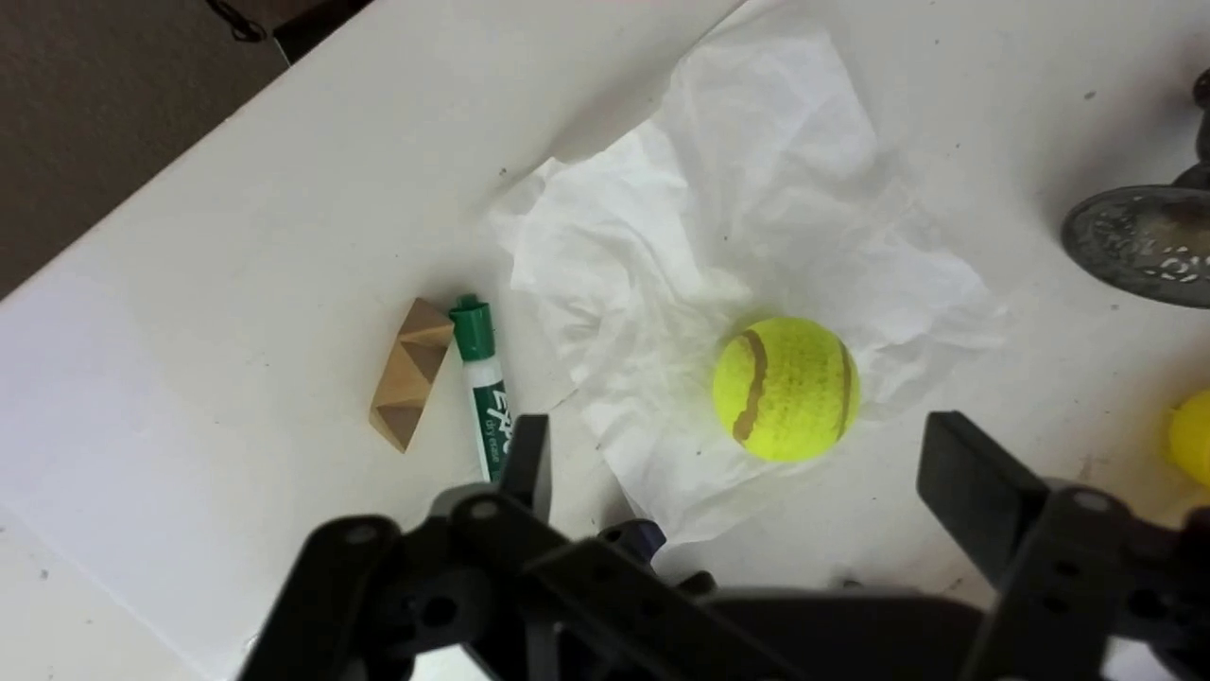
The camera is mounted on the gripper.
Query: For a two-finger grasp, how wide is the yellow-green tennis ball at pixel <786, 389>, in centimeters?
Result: 6.0 cm or so.
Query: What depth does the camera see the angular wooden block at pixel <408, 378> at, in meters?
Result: Roughly 0.295 m from the viewpoint.
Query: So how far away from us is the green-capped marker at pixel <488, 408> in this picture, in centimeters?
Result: Close to 30.5 cm.
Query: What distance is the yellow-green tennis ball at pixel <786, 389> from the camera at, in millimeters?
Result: Roughly 277 mm.
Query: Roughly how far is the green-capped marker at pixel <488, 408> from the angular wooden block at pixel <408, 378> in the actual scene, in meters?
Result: It's about 0.036 m.
